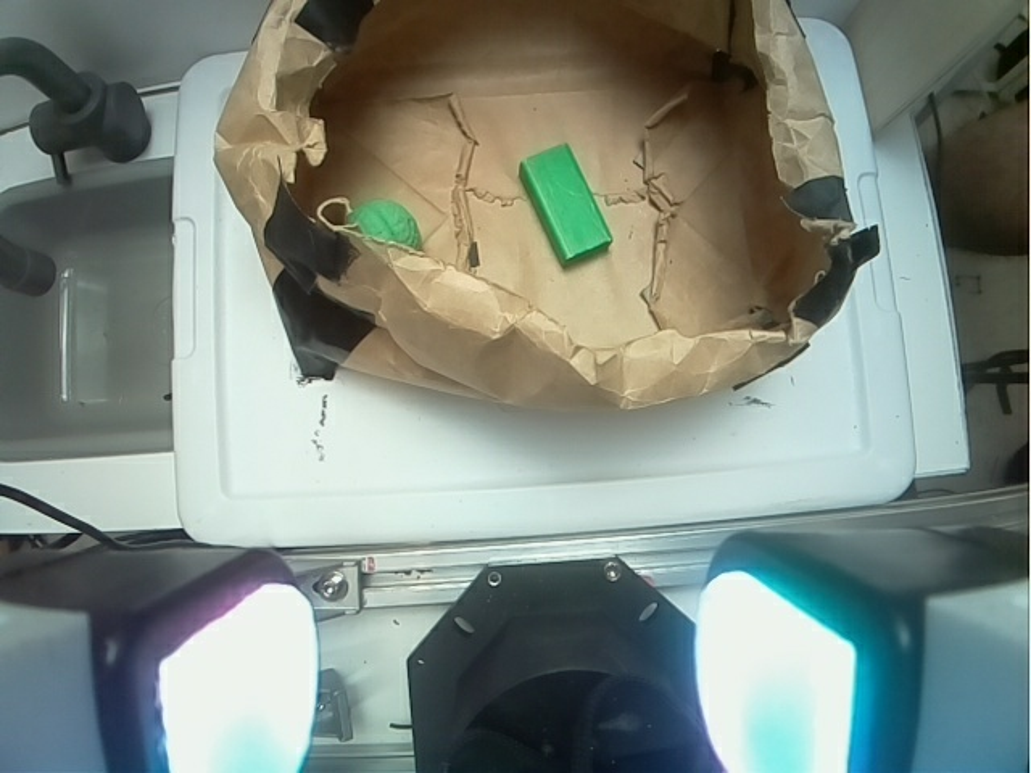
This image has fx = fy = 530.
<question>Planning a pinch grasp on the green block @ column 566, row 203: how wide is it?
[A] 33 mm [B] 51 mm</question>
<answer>[A] 33 mm</answer>
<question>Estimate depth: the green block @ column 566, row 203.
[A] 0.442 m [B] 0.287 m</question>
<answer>[B] 0.287 m</answer>
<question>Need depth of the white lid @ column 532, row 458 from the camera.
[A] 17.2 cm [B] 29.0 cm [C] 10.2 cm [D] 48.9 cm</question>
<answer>[B] 29.0 cm</answer>
